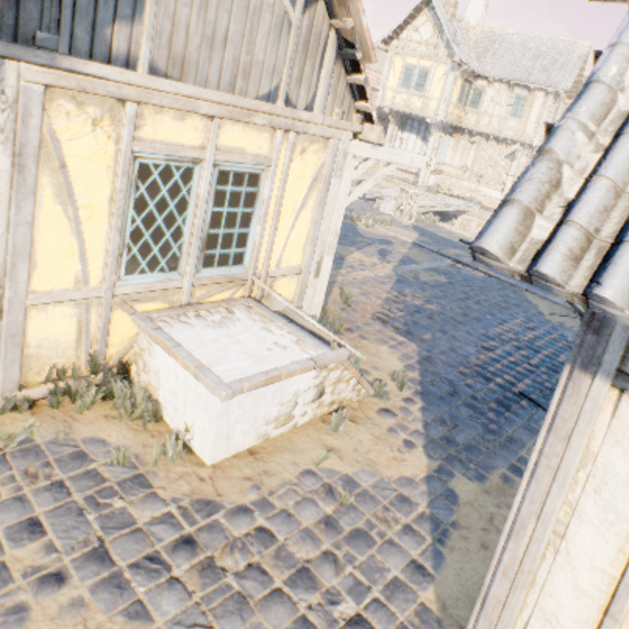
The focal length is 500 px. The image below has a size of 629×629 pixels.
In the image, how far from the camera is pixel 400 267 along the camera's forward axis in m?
11.9

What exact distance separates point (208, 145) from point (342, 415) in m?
3.17

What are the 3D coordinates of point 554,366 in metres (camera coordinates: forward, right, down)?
(8.33, 4.15, 0.86)

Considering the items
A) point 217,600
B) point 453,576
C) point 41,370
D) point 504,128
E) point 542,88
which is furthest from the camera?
point 504,128

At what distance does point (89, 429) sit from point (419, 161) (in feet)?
17.2

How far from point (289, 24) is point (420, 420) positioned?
4.77 m

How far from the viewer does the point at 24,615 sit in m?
3.46

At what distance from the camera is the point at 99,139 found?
14.6 feet

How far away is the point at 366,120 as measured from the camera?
6497mm

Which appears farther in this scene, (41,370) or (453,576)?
(41,370)

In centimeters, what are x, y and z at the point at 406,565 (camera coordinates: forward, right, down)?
(419, 76, 194)

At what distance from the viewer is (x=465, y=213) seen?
24975 millimetres

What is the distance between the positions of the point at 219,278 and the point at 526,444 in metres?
4.18

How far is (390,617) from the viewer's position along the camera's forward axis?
379 centimetres

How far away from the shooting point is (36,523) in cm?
403

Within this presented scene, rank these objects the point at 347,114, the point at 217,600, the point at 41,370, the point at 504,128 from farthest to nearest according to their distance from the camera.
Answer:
the point at 504,128 > the point at 347,114 > the point at 41,370 > the point at 217,600

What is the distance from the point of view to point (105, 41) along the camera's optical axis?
4.13 metres

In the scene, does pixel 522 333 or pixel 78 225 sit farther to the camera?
pixel 522 333

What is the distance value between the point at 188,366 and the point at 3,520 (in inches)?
62.7

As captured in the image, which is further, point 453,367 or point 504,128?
point 504,128

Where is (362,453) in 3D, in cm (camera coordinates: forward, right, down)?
(534, 53, 138)

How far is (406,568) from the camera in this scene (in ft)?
13.7

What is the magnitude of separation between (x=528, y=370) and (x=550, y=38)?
2553cm
